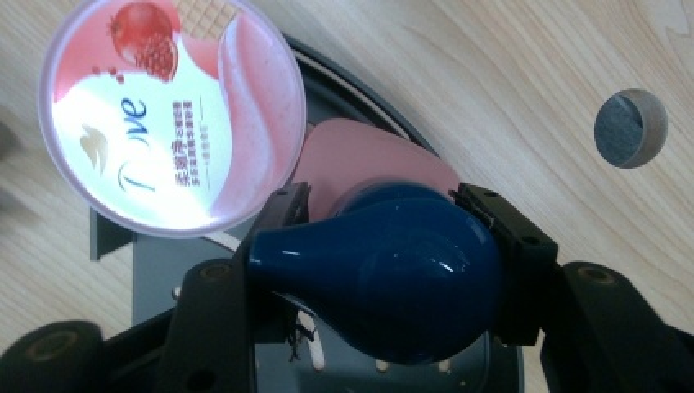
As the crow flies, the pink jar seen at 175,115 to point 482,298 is 12.0 cm.
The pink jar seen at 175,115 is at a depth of 13.1 cm.
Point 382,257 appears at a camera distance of 7.0 cm.
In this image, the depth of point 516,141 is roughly 21.9 cm.
